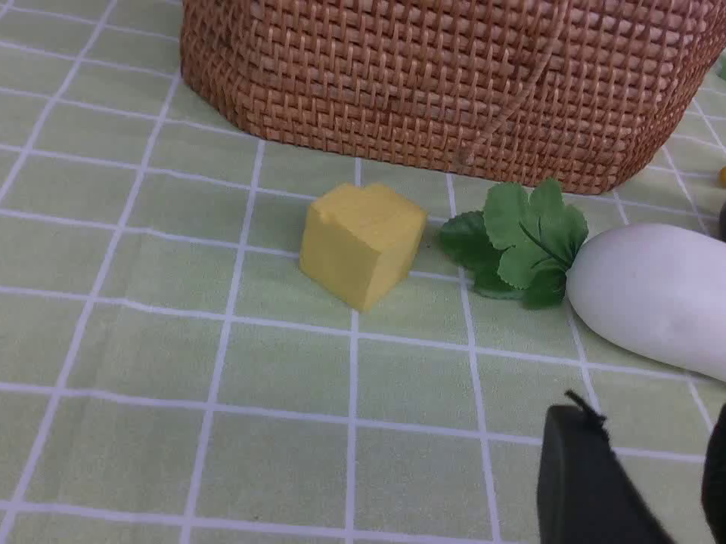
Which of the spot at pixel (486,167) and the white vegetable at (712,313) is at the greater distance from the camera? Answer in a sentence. The spot at pixel (486,167) is more distant.
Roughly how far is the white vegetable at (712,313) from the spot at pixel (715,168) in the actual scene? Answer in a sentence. That's roughly 8.2 in.
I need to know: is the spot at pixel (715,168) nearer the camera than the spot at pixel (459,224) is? no
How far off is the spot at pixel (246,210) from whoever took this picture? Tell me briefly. 11.1 in or so.
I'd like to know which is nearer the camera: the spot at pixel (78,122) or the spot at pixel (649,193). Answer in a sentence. It looks like the spot at pixel (78,122) is nearer.
